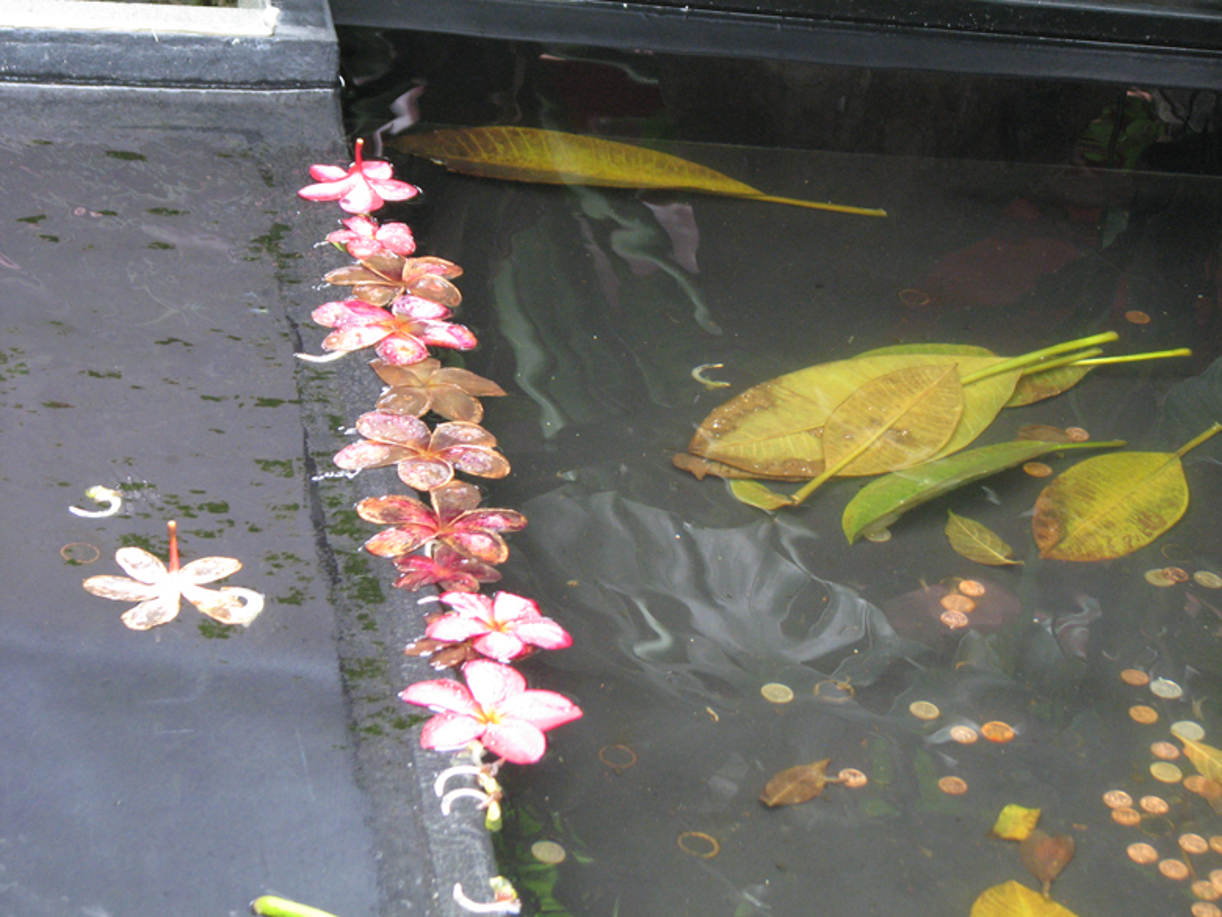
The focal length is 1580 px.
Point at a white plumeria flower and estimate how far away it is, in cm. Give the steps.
Position in the image: (174, 587)
Opposite edges: (85, 580), (262, 596)
Size in pixels = √((262 - 85)² + (596 - 580)²) = 178 px
Actual size ≈ 8.5 cm
Depth = focal length · actual size / size in pixels = 1580 · 8.5 / 178 = 75.4 cm
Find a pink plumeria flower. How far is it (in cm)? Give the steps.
Position in the image: (491, 712)
Opposite edges: (400, 696), (577, 718)
Size in pixels = √((577 - 400)² + (718 - 696)²) = 178 px
Actual size ≈ 8.3 cm
Depth = focal length · actual size / size in pixels = 1580 · 8.3 / 178 = 73.7 cm
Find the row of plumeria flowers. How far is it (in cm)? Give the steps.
Position in the image: (455, 510)
Opposite edges: (361, 140), (517, 905)
Size in pixels = √((517 - 361)² + (905 - 140)²) = 781 px
Actual size ≈ 42.6 cm
Depth = focal length · actual size / size in pixels = 1580 · 42.6 / 781 = 86.2 cm
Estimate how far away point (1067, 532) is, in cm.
91.3
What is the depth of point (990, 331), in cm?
108.5
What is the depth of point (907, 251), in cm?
118.0
